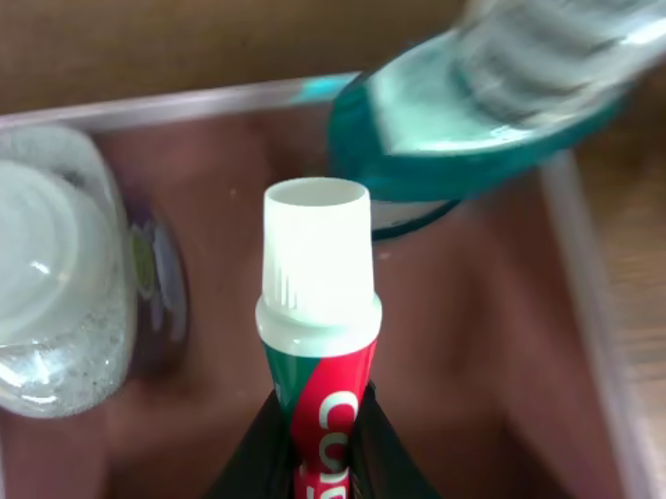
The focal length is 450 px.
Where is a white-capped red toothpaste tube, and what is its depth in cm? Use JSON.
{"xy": [319, 312], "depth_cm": 6.7}
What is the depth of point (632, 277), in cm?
24.6
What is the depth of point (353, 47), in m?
0.253
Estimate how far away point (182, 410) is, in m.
0.211
